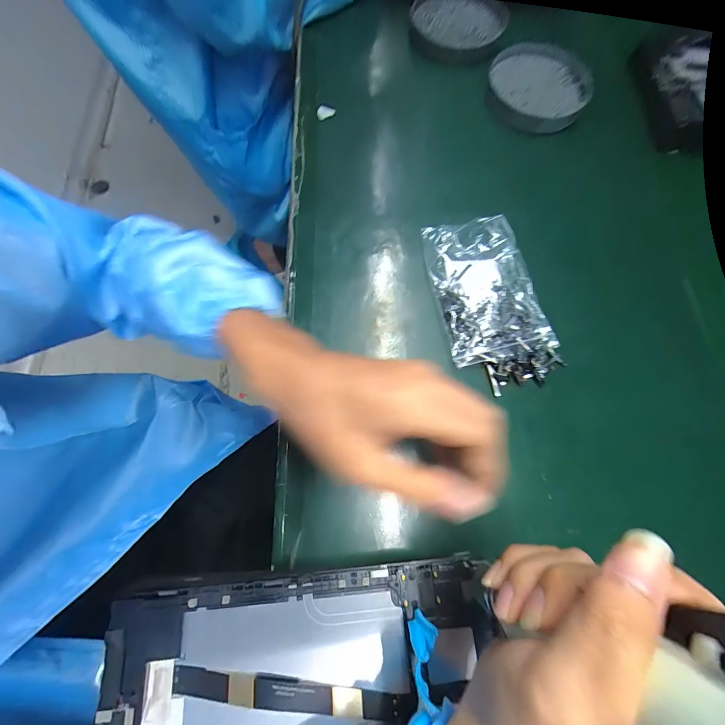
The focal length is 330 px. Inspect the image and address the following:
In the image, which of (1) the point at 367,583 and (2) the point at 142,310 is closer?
(1) the point at 367,583

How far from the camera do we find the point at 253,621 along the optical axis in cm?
20.6

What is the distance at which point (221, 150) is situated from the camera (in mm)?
518

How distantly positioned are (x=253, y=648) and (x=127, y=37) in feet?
2.234

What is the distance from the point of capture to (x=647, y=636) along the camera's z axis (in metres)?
0.102

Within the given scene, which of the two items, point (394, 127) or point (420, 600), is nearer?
point (420, 600)

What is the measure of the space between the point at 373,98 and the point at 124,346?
752 millimetres

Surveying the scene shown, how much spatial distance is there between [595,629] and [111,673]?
25.8 cm

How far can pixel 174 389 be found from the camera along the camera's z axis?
1.272 ft

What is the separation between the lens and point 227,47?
17.90 inches

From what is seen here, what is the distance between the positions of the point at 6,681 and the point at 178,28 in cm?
66.0

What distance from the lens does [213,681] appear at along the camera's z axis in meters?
0.197

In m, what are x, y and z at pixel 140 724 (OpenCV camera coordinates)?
(-0.127, 0.207, 0.189)

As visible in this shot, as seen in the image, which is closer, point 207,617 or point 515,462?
point 207,617

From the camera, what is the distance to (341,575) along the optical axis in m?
0.216

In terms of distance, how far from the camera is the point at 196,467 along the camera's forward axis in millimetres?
317

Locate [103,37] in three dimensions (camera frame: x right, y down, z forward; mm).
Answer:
(-346, -434, 441)

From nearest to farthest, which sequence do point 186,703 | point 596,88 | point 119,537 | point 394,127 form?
1. point 186,703
2. point 119,537
3. point 596,88
4. point 394,127

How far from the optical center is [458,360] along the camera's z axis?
280mm

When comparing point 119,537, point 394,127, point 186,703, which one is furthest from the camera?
point 394,127

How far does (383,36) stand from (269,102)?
0.668 ft

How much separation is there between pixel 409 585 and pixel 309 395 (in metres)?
0.146

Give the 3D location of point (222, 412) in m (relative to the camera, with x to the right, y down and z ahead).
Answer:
(-0.176, 0.063, 0.413)
